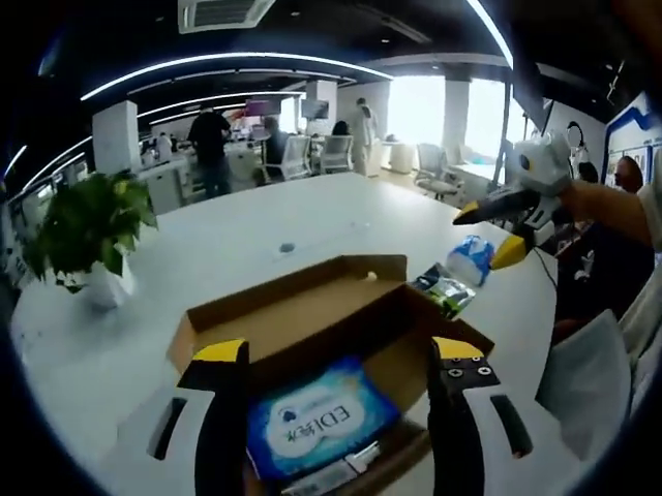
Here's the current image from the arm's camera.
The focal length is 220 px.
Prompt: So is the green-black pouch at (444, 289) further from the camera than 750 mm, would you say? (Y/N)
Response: N

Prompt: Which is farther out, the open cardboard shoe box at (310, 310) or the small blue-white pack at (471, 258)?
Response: the small blue-white pack

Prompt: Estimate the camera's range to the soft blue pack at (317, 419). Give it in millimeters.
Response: 176 mm

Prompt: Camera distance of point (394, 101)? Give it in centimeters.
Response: 443.1 cm

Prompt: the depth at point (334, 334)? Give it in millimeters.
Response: 235 mm

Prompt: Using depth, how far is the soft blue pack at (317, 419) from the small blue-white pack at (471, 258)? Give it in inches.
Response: 16.5 in

